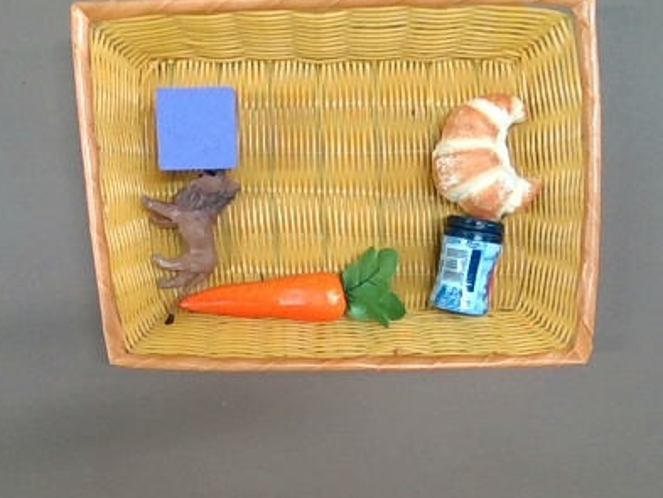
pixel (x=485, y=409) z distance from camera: 0.593 m
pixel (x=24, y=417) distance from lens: 0.577 m
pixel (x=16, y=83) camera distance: 0.557 m
